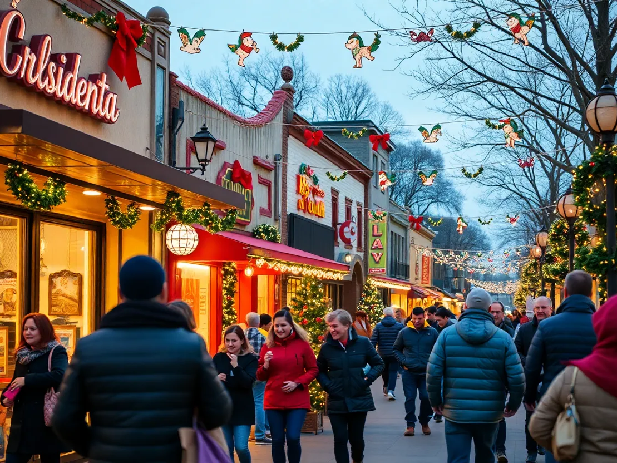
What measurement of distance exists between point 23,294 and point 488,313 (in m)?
5.92

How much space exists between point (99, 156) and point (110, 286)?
4.37 meters

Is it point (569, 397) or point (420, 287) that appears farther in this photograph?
point (420, 287)

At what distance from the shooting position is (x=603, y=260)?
10.5 metres

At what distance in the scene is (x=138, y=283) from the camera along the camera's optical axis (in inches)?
158

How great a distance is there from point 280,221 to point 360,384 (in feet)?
44.8

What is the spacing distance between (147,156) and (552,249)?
18.7m

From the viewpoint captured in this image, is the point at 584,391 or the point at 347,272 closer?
the point at 584,391

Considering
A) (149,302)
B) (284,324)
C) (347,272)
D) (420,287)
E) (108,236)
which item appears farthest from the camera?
(420,287)

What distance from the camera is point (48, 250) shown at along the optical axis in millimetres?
10976

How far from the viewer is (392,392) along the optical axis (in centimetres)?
1821

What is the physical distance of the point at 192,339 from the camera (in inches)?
158

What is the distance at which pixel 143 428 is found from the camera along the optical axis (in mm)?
3848

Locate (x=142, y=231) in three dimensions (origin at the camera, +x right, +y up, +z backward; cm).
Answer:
(-260, 0, -1317)

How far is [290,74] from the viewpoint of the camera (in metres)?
23.0

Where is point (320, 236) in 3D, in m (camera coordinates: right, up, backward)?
(0.36, -0.16, -26.13)

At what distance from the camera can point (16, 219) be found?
10312 mm

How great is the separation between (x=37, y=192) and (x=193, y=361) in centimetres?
547

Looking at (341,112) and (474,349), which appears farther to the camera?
(341,112)

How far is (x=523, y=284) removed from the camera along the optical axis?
160 feet

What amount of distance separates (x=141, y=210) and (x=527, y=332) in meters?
5.93

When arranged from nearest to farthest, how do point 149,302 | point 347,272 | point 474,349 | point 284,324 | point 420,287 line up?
point 149,302 < point 474,349 < point 284,324 < point 347,272 < point 420,287

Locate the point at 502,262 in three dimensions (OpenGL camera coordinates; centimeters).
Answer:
(1262, -201, -5469)
